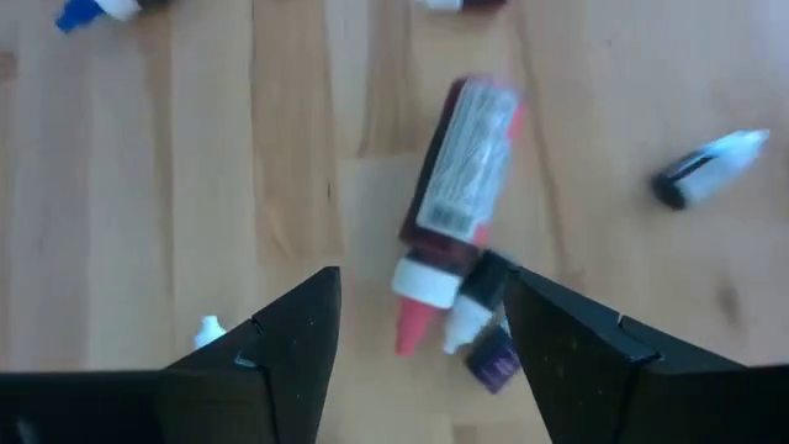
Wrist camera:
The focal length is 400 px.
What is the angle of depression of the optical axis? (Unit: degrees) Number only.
82

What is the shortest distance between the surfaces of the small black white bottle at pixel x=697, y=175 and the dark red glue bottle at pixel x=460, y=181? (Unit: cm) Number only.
6.7

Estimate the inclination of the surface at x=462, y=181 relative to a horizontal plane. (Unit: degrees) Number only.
3

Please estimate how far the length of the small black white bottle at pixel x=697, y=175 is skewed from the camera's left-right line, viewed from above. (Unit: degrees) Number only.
32

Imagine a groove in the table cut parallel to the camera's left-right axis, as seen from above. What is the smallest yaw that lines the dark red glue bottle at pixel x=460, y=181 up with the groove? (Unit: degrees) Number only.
72

